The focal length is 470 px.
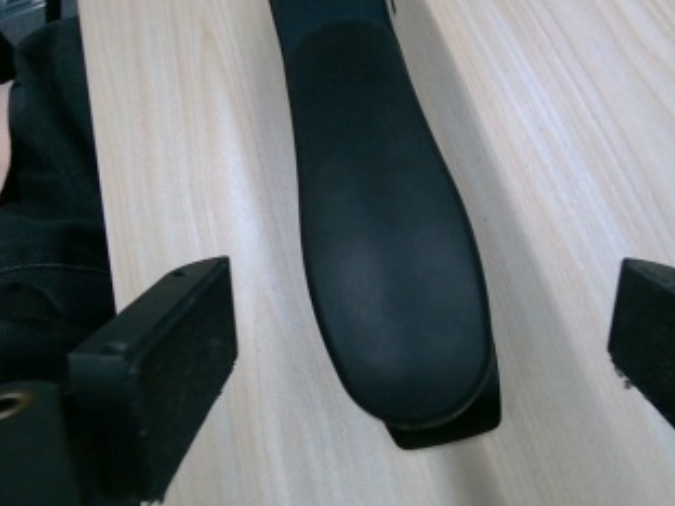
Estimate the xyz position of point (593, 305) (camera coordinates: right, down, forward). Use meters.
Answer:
(0.096, 0.020, 0.168)

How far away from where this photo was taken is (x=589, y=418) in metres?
0.158

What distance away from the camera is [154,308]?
0.078 metres

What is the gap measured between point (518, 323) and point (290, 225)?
0.102 metres

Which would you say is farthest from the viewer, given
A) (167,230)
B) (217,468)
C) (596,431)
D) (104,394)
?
(167,230)

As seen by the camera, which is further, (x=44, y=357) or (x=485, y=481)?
(x=44, y=357)

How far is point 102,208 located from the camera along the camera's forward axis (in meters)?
0.259

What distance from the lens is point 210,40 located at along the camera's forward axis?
248 mm

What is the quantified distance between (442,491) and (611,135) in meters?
0.156

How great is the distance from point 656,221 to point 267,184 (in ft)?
0.533

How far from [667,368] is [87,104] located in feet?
1.011

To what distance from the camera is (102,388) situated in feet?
0.213

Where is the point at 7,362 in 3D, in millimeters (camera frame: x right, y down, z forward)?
(-144, 48, 220)

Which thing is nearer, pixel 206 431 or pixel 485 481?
pixel 485 481

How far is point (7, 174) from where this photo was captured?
9.95 inches

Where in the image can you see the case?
(390,243)

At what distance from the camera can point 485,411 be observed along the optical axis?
15.9 centimetres

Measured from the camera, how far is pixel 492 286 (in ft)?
0.589
